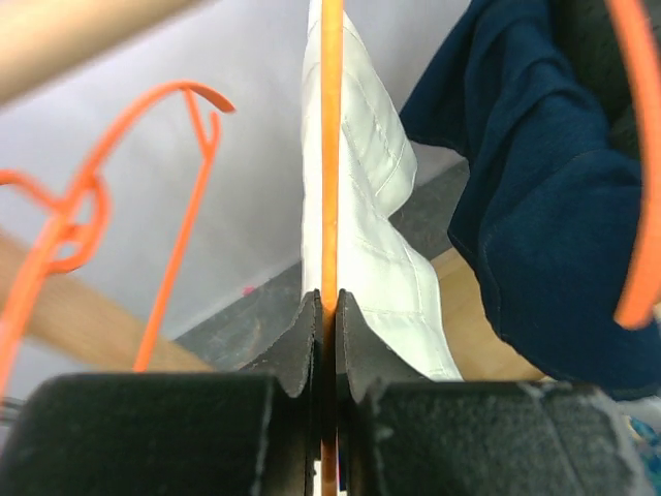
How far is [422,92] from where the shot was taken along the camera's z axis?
0.463 meters

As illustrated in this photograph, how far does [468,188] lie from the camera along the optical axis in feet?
1.233

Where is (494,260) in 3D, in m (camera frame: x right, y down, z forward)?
(0.116, 0.008, 0.297)

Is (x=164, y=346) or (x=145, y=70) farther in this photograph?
(x=145, y=70)

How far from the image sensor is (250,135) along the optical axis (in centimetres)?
54.5

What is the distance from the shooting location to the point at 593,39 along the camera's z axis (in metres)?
0.327

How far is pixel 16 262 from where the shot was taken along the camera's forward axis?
205mm

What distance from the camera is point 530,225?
0.261 metres

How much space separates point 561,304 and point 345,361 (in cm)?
21.9

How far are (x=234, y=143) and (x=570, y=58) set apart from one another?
39.2 cm

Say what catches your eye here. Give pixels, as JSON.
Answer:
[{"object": "hanger", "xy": [331, 155]}]

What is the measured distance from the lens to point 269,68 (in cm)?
49.5

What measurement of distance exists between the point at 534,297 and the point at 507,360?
1.130 ft

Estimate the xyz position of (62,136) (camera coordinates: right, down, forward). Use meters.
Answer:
(-0.299, -0.123, 0.436)

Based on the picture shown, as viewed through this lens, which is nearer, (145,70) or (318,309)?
(318,309)

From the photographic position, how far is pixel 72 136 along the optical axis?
1.448 ft

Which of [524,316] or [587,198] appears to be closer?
[587,198]

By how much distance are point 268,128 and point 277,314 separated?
1.041 feet
